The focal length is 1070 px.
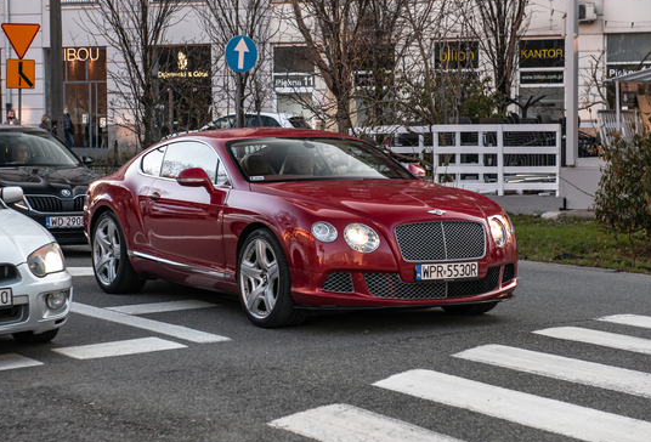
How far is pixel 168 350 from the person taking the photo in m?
7.00

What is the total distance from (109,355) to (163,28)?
19714 mm

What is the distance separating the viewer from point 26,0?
122 ft

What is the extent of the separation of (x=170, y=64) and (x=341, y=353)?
2424 centimetres

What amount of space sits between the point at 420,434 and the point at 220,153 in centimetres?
421

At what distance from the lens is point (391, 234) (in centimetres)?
734

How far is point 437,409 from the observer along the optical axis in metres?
5.37

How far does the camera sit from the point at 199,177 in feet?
27.7

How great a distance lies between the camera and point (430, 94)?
60.6 feet

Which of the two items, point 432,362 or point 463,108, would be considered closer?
point 432,362

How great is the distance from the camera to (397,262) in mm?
7321

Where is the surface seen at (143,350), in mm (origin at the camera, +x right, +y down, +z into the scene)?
(-1187, 846, 7013)

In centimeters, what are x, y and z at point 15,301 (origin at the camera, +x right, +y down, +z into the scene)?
(-188, 49, 650)

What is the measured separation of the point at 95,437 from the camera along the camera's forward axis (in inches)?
192

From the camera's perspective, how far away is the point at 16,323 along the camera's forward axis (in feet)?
21.6

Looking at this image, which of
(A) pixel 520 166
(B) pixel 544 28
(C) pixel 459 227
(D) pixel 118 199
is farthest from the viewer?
(B) pixel 544 28

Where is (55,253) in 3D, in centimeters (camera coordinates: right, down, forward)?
(-174, 21, 692)

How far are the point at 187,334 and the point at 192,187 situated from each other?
1590mm

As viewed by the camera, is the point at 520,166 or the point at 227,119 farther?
the point at 227,119

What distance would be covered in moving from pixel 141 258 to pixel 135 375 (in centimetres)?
324

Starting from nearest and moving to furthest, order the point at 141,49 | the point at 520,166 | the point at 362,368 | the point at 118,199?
the point at 362,368
the point at 118,199
the point at 520,166
the point at 141,49

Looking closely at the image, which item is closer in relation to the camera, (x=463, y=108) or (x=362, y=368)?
(x=362, y=368)

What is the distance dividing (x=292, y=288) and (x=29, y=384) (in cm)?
209
